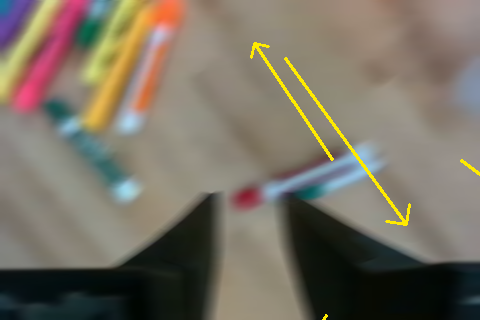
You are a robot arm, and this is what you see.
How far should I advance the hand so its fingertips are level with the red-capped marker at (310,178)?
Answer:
~138 millimetres
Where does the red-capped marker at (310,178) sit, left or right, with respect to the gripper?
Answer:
right
